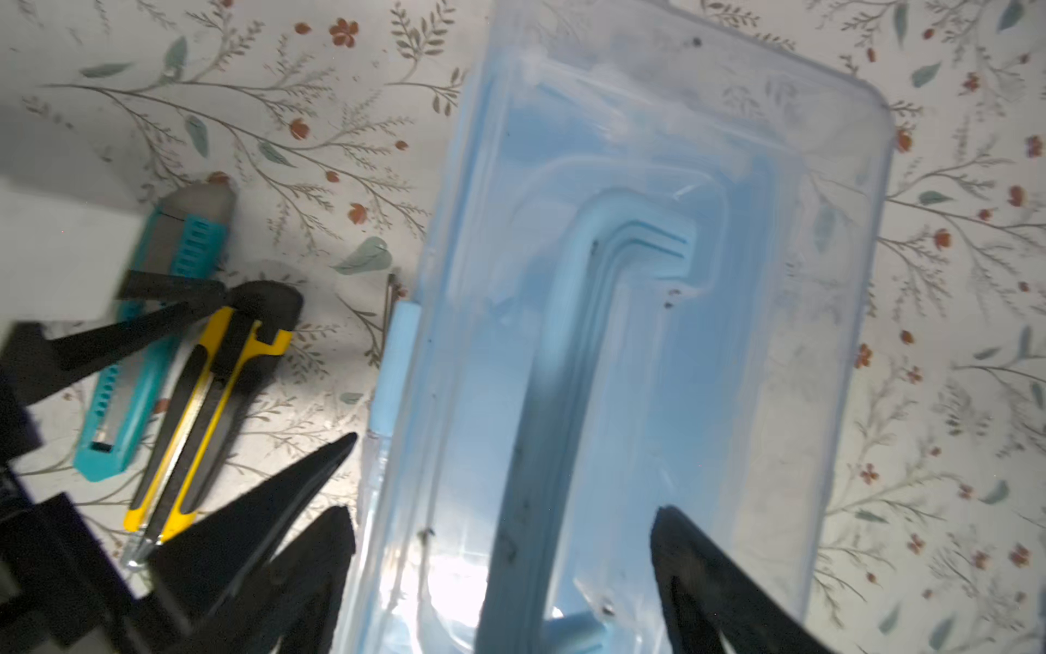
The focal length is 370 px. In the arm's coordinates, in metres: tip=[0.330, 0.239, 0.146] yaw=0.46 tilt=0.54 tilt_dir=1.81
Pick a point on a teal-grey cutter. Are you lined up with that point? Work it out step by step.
Teal-grey cutter: pixel (139, 386)
Spot straight below the gripper: (471, 418)
Gap right in the image ≈ -0.178 m
Gap up in the image ≈ 0.021 m
Image right, in the arm's axes = (cos(yaw), sin(yaw)) = (cos(0.46), sin(0.46)) = (0.896, 0.444)
Image up, in the arm's axes = (-sin(yaw), cos(yaw)) = (-0.444, 0.896)
Move = gap right × image right + gap up × image up = -0.178 × (0.896, 0.444) + 0.021 × (-0.444, 0.896) = (-0.169, -0.060) m
New position = tip + move = (0.330, 0.239) + (-0.169, -0.060) = (0.161, 0.179) m
Length of the move = √((-0.169)² + (-0.060)²) = 0.179 m
Lined up (within 0.02 m)? 0.179 ≥ 0.02, so no
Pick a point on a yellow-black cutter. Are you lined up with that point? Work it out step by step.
Yellow-black cutter: pixel (208, 407)
Spot straight below the gripper: (471, 418)
Gap right in the image ≈ -0.140 m
Gap up in the image ≈ 0.012 m
Image right, in the arm's axes = (cos(yaw), sin(yaw)) = (cos(0.46), sin(0.46)) = (0.896, 0.444)
Image up, in the arm's axes = (-sin(yaw), cos(yaw)) = (-0.444, 0.896)
Move = gap right × image right + gap up × image up = -0.140 × (0.896, 0.444) + 0.012 × (-0.444, 0.896) = (-0.131, -0.051) m
New position = tip + move = (0.330, 0.239) + (-0.131, -0.051) = (0.199, 0.188) m
Length of the move = √((-0.131)² + (-0.051)²) = 0.141 m
Lined up (within 0.02 m)? 0.141 ≥ 0.02, so no
